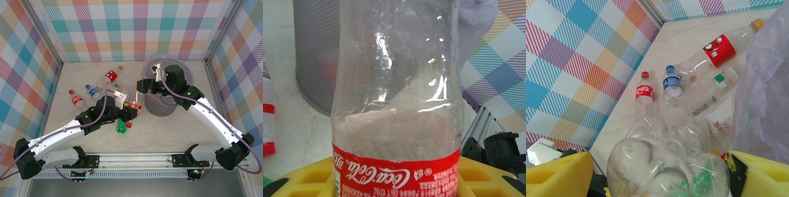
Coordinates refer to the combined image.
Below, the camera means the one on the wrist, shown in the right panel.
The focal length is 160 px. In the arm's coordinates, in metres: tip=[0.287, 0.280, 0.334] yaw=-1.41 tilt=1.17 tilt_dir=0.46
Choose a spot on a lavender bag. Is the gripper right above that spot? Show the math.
Lavender bag: at (769, 81)
Going straight down, the gripper lands at: (755, 195)
Error right in the image ≈ 0.068 m
Error up in the image ≈ 0.040 m
Image right, in the arm's axes = (cos(yaw), sin(yaw)) = (cos(-1.41), sin(-1.41)) = (0.160, -0.987)
Image up, in the arm's axes = (-sin(yaw), cos(yaw)) = (0.987, 0.160)
Move = error right × image right + error up × image up = 0.068 × (0.160, -0.987) + 0.040 × (0.987, 0.160) = (0.050, -0.061) m
New position = tip + move = (0.287, 0.280) + (0.050, -0.061) = (0.337, 0.219) m
Distance to move = √(0.050² + (-0.061)²) = 0.079 m
Lined up (within 0.02 m)? 0.079 ≥ 0.02, so no
